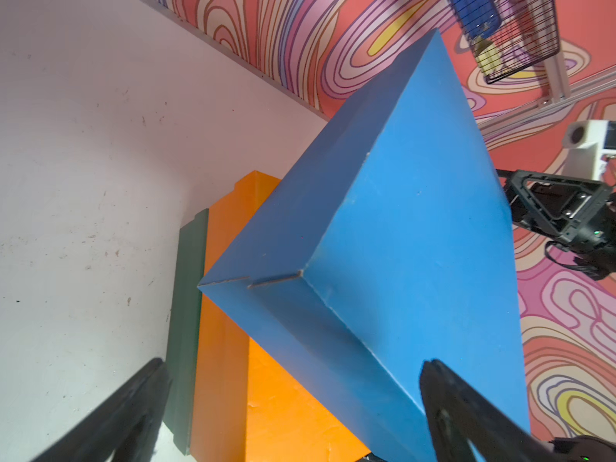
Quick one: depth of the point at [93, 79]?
35.4 cm.
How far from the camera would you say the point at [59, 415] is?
27.5 cm.
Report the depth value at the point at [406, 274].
14.6 cm.
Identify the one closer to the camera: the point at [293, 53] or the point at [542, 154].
The point at [293, 53].
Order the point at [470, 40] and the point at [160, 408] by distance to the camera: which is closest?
The point at [160, 408].
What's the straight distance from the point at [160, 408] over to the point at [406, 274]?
12.6 cm.
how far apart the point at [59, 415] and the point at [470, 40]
69.7 cm.
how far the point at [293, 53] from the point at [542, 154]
70.0 cm.
